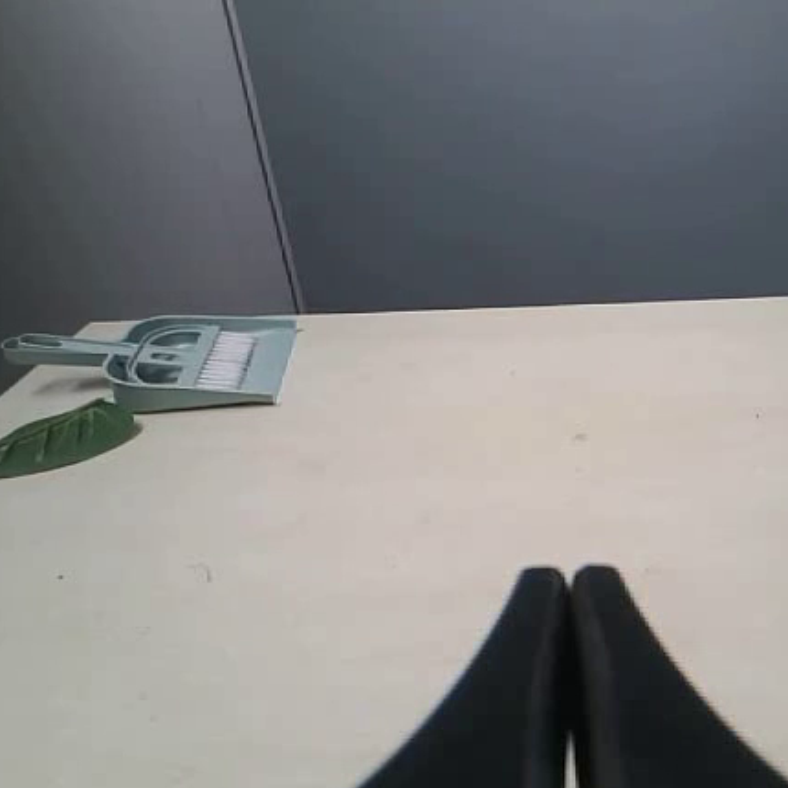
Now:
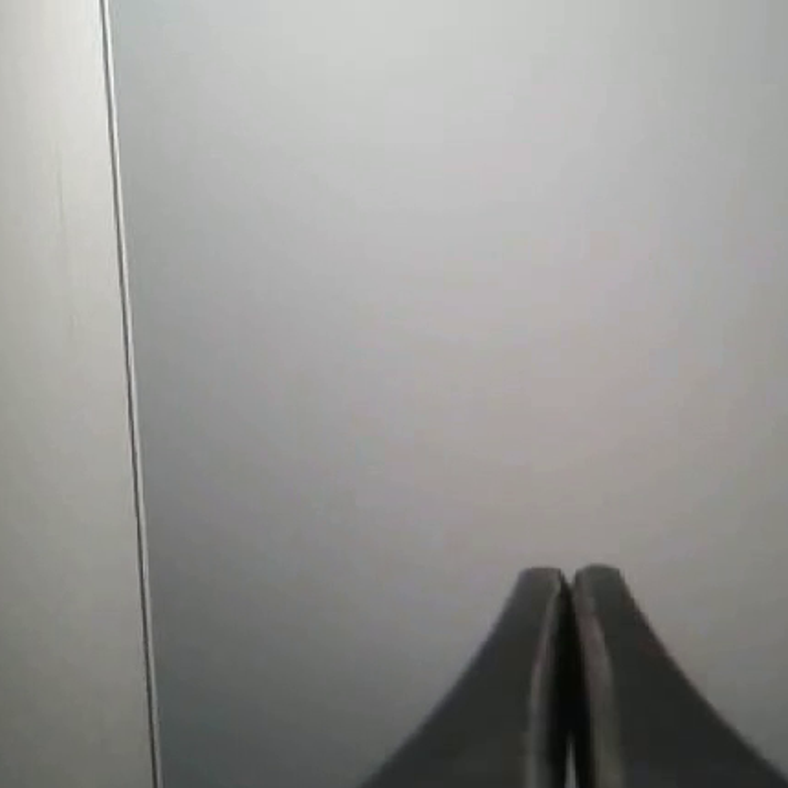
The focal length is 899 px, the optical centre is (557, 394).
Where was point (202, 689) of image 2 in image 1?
[292, 72]
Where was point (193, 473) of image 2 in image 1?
out of view
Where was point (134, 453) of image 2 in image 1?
out of view
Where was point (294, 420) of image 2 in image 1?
out of view
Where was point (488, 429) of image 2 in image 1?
out of view
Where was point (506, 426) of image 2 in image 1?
out of view
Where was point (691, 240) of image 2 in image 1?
out of view
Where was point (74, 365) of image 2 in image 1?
out of view
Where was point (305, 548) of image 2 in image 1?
out of view
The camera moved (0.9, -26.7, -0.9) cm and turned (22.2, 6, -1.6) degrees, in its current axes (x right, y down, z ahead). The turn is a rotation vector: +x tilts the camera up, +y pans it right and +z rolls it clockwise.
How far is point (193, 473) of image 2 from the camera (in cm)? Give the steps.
Match in image 1: out of view, so can't triangulate
Depth by eye ~ 88.2 cm
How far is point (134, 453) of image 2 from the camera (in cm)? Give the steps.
Match in image 1: out of view, so can't triangulate
Depth by eye ~ 88.0 cm
